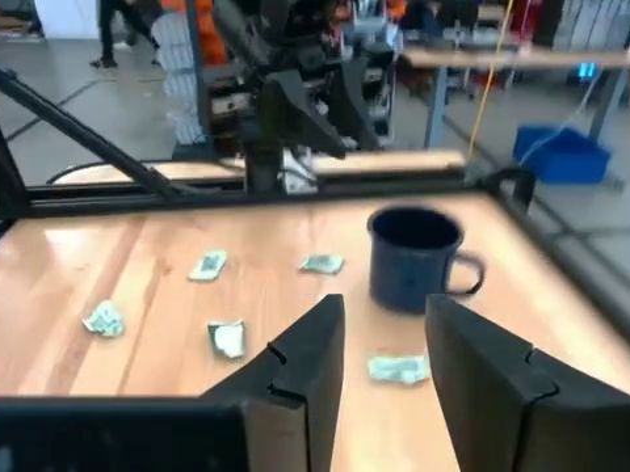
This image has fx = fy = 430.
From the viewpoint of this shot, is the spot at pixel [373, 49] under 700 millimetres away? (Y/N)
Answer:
Y
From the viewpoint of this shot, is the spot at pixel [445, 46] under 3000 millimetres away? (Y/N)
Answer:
Y
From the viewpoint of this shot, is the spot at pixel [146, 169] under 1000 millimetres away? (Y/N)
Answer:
Y
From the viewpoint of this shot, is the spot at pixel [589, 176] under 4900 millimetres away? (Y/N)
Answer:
Y
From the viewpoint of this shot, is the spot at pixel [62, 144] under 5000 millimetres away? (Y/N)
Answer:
Y
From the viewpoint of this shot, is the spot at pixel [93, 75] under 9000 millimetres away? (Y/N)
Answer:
Y
